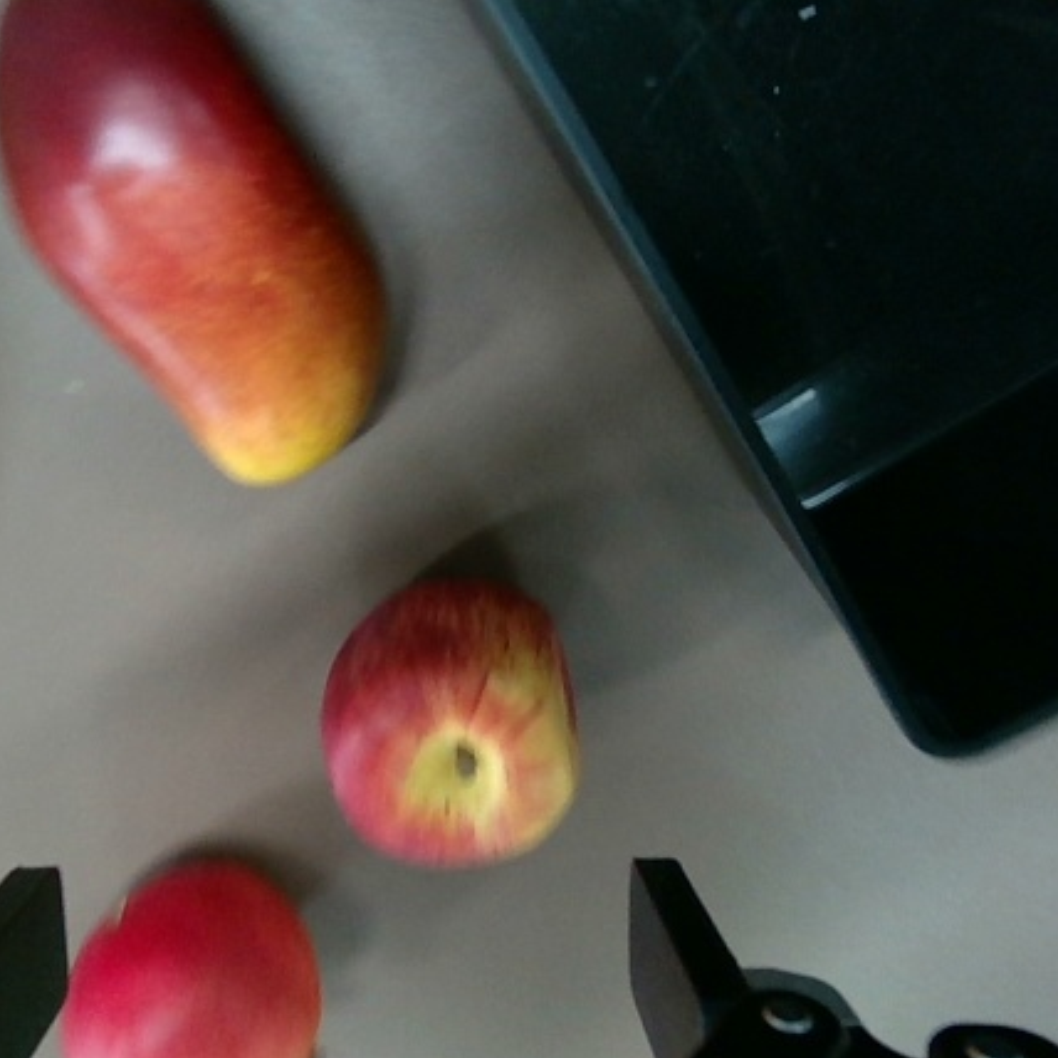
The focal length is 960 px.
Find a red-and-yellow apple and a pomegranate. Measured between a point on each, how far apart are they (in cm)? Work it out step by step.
Red-and-yellow apple: at (451, 723), depth ~ 23.1 cm
Pomegranate: at (191, 1017), depth ~ 26.6 cm
Gap across the image ~ 11.5 cm
Depth gap = 26.6 - 23.1 = 3.5 cm
Distance = sqrt(gap across the image**2 + depth gap**2) = sqrt(11.5**2 + 3.5**2) = 12.0 cm
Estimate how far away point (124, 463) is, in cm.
26.7
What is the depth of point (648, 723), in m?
0.304
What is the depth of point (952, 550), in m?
0.232
